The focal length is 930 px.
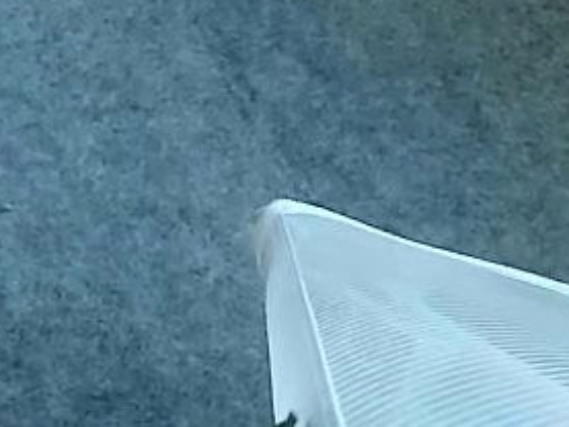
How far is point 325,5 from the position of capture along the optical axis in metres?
0.447

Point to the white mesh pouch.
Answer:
(539, 399)

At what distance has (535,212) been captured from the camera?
40.9 centimetres

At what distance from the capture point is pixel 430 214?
404 millimetres

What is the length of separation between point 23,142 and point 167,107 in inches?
2.45

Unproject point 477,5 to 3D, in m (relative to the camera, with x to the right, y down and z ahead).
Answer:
(0.093, -0.099, 0.455)

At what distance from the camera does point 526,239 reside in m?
0.403

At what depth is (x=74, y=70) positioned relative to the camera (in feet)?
1.382

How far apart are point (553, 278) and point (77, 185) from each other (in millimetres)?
207

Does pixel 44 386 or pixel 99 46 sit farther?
pixel 99 46

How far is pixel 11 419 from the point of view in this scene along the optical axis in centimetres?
35.2

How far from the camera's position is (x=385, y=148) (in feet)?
1.366

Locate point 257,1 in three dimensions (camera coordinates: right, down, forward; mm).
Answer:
(-12, -98, 445)

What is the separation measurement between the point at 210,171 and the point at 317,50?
0.080m

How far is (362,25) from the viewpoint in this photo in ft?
1.456

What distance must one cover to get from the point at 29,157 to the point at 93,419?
0.117 m

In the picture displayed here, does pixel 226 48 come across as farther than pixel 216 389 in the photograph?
Yes

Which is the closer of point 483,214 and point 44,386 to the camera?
point 44,386
